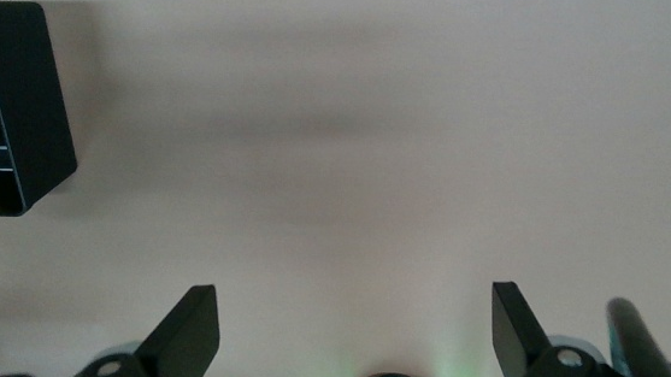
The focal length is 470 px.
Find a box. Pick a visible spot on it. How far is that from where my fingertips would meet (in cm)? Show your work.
Where the fingertips would meet: at (355, 290), depth ≈ 16.4 cm
Box: at (28, 107), depth ≈ 52.2 cm
Ahead = object depth - fingertip depth = 52.2 - 16.4 = 35.8 cm
Right of the fingertips ≈ -39.4 cm
Down from the fingertips ≈ -7.5 cm
Distance = √(ahead² + right² + down²) = √(35.8² + (-39.4)² + (-7.5)²) = 53.8 cm
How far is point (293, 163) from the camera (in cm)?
60.0
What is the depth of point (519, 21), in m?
0.527
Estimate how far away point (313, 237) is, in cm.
63.2
